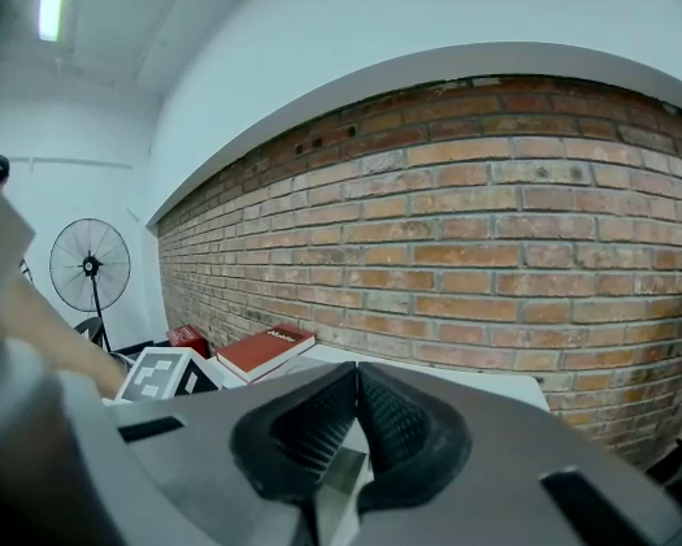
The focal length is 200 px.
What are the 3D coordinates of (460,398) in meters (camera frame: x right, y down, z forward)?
(0.046, 0.051, 0.063)

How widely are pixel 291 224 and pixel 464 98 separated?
588mm

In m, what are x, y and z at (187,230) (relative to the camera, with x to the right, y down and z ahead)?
(-1.049, -0.271, 1.157)

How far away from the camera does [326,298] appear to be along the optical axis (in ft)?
1.862

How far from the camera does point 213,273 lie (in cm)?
95.7

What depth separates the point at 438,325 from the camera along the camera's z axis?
409 millimetres

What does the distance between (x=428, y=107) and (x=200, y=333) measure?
1.655m

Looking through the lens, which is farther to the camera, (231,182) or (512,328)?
(231,182)

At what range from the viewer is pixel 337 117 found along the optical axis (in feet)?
1.570

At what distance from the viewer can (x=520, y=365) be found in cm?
31.3

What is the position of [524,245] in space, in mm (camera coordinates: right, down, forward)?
(364, -52, 293)

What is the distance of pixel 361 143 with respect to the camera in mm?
452

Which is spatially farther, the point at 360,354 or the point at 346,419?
the point at 360,354

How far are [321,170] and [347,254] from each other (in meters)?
0.258

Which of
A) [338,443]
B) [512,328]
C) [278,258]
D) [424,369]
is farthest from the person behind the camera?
[278,258]

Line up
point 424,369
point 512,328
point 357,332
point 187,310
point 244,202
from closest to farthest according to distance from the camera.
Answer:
point 512,328 → point 424,369 → point 357,332 → point 244,202 → point 187,310

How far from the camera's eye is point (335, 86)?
0.340 meters

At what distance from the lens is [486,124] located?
0.290 metres

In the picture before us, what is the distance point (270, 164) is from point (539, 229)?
81.2 cm

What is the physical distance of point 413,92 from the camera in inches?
14.07

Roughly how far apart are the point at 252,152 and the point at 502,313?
3.221 feet

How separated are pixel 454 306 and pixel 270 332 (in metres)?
0.537
